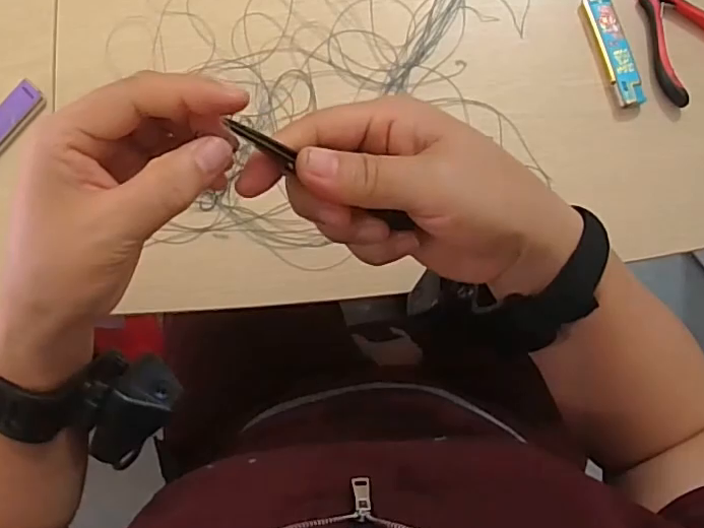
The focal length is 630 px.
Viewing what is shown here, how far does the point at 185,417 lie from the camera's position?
0.562m

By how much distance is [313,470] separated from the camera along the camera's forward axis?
30.2cm

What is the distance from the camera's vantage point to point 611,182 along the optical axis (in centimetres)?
38.4

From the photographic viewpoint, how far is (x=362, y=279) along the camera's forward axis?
36.6 centimetres

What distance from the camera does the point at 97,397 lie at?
0.268 metres

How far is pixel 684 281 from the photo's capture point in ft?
3.415

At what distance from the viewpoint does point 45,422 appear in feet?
0.849
